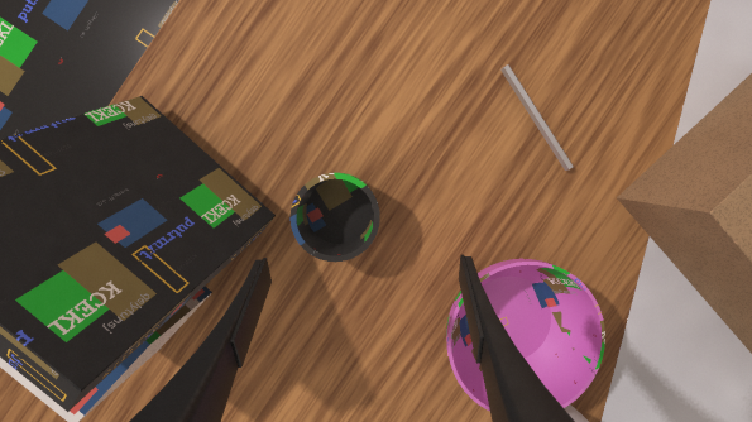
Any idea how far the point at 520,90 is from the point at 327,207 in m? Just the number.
0.142

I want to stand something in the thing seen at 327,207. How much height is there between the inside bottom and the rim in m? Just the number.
0.028

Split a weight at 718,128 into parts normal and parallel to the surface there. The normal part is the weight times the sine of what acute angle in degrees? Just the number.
0

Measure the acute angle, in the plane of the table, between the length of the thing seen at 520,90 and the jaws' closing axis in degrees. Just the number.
57

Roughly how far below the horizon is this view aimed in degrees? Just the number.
83

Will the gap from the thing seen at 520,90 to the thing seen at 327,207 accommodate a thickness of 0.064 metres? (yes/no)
Yes.

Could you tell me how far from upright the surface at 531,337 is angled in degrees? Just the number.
90

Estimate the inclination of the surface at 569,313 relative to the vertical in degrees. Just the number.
37

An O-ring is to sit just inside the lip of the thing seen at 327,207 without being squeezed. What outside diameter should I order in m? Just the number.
0.044

